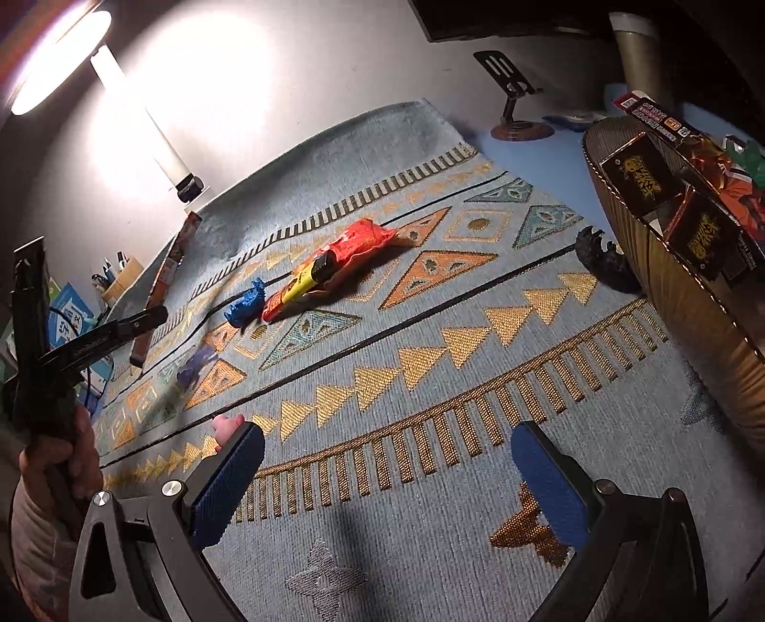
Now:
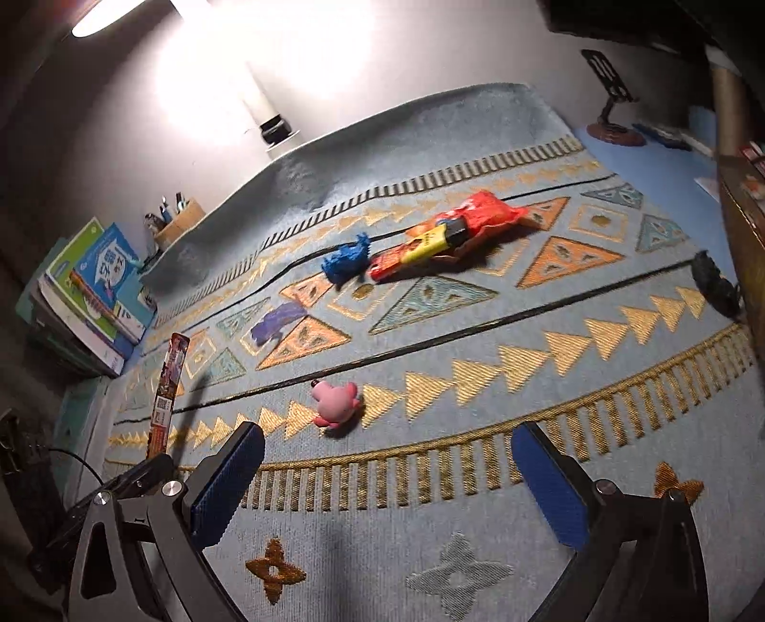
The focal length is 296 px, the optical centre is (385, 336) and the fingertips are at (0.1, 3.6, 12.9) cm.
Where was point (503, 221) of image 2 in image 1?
[371, 246]
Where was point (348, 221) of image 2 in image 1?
[252, 267]
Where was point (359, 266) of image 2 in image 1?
[255, 310]
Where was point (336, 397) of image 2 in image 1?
[228, 429]
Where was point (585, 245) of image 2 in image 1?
[456, 253]
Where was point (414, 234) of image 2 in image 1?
[296, 273]
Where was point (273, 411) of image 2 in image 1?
[194, 444]
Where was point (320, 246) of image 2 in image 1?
[229, 294]
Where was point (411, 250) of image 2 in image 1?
[289, 290]
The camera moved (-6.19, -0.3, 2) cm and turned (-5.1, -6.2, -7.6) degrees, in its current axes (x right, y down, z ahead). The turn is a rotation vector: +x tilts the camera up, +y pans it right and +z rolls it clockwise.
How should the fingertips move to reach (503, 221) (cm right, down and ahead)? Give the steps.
Match in image 1: (371, 246)
Lens distortion: too large to triangulate
Depth ≈ 19.2 cm
Right of the camera ≈ 8.6 cm
Down from the camera ≈ -8.4 cm
From the fingertips = (right, down, depth) − fingertips = (8.6, -8.4, 19.2) − (0.1, 3.6, 12.9) = (8.5, -12.0, 6.3) cm
Would closing now pinch that exact spot? no
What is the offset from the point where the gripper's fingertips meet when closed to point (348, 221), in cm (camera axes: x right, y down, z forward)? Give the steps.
Match in image 1: (252, 267)
Lens distortion: too large to triangulate
Depth ≈ 28.1 cm
Right of the camera ≈ -3.7 cm
Down from the camera ≈ -11.6 cm
From the fingertips = (right, down, depth) − fingertips = (-3.7, -11.6, 28.1) − (0.1, 3.6, 12.9) = (-3.8, -15.2, 15.2) cm
Would closing now pinch that exact spot? no
